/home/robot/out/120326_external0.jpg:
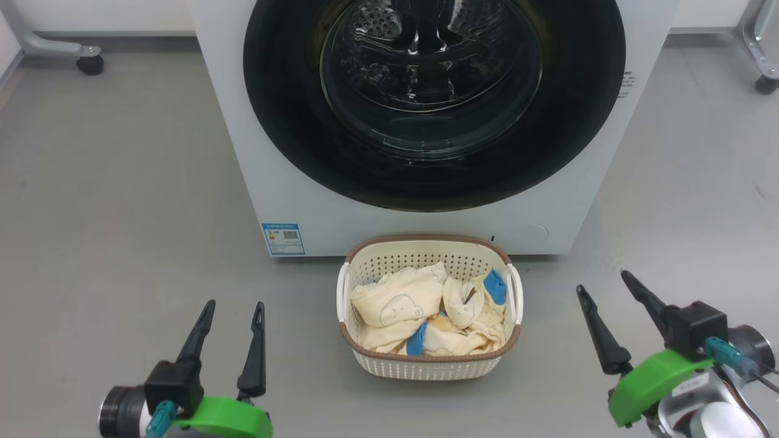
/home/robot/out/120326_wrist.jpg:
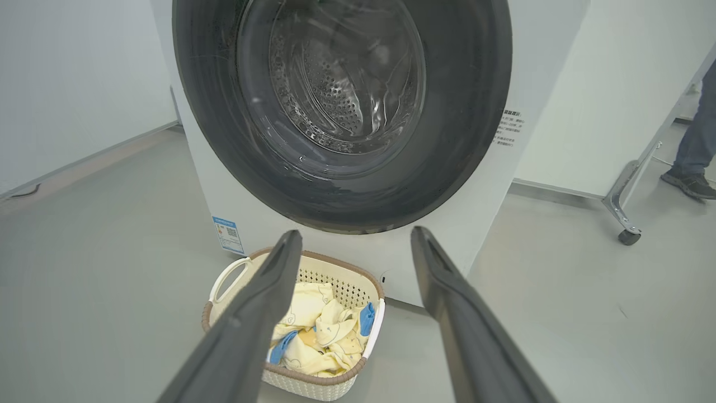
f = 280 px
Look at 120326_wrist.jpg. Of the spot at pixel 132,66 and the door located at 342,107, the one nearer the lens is the door located at 342,107.
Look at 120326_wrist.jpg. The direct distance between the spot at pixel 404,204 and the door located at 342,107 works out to 19.5 centimetres.
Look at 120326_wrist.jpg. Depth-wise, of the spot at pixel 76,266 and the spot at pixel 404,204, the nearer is the spot at pixel 404,204.
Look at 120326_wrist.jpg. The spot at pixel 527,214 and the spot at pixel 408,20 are 89.5 centimetres apart.
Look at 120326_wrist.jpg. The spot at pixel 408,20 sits 33.9 centimetres from the camera.
